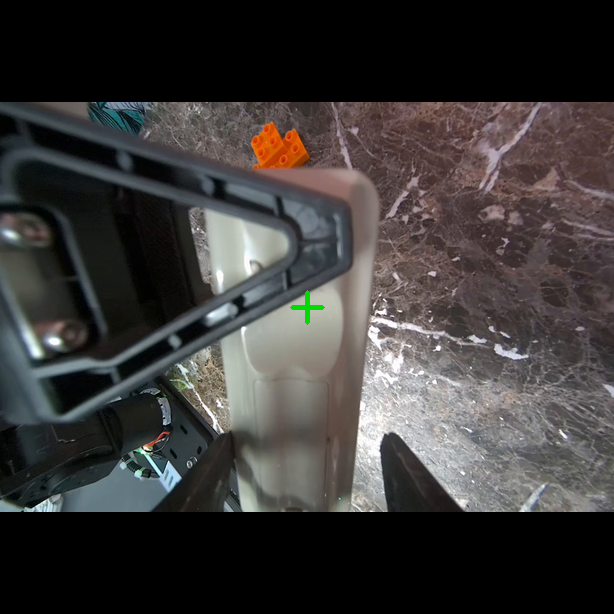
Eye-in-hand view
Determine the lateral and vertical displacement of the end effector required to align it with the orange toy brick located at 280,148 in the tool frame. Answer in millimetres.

left: 23, then up: 125

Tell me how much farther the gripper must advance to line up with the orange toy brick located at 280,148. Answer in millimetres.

224

